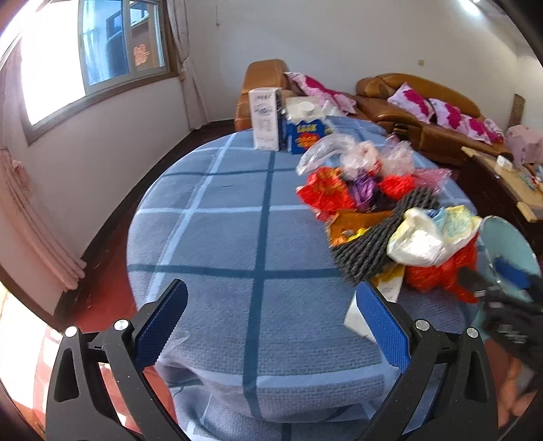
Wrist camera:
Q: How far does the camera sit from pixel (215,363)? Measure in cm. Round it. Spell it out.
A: thirteen centimetres
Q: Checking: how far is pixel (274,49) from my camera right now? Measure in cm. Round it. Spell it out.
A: one hundred eighty-one centimetres
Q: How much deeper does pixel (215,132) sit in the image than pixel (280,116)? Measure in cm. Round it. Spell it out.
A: one hundred ninety-seven centimetres
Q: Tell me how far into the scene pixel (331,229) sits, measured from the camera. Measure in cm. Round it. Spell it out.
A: twenty-two centimetres
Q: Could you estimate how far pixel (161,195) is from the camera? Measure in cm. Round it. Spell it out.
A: thirty centimetres
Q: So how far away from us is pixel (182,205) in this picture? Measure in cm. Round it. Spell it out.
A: twenty-eight centimetres
